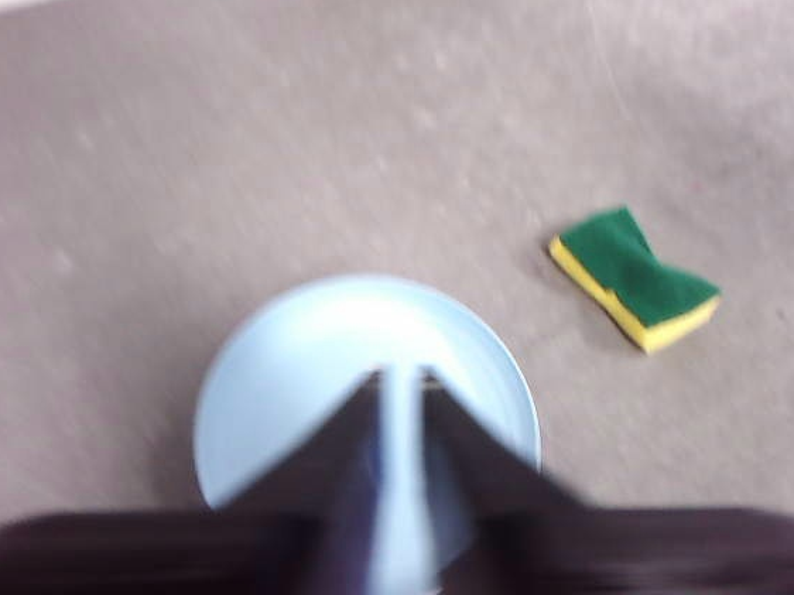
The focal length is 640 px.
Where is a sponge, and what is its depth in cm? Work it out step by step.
Location: (656, 301)
Edge pixels: (583, 222), (690, 329)
Apparent span = √((690 − 583)² + (329 − 222)²) = 151 px
Real span ≈ 10.7 cm
Distance = focal length × real span ÷ apparent span = 640 × 10.7 ÷ 151 = 45.4 cm
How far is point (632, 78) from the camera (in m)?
0.675
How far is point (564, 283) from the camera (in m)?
0.495
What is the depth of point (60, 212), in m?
0.495
